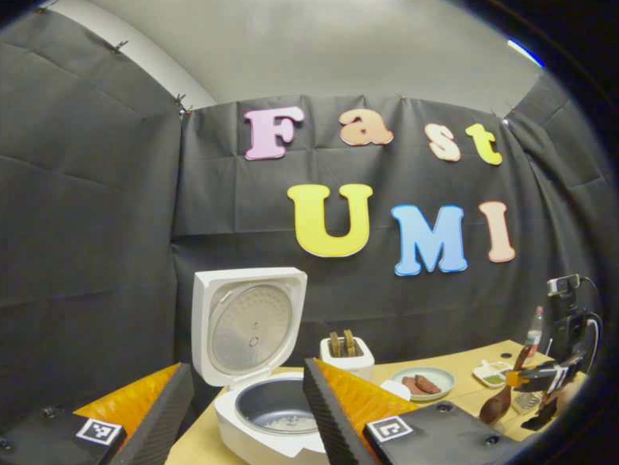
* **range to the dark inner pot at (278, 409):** 44.5 centimeters
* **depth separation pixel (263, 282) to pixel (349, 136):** 70.5 centimeters
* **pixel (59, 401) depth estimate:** 28.9 centimeters
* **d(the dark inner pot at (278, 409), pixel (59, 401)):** 67.9 centimeters
